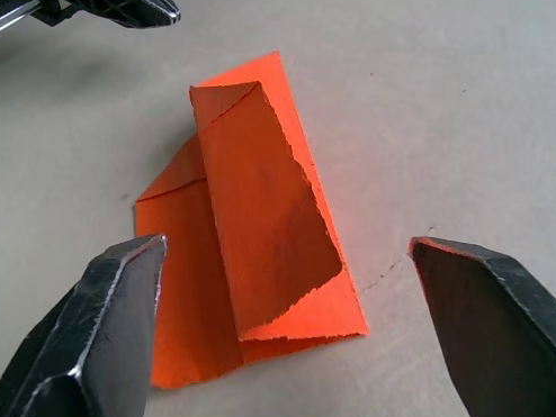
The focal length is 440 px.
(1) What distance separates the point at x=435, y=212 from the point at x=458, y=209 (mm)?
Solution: ~7 mm
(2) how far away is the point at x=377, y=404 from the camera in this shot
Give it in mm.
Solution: ~116 mm
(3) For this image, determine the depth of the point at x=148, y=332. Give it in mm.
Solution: ~88 mm
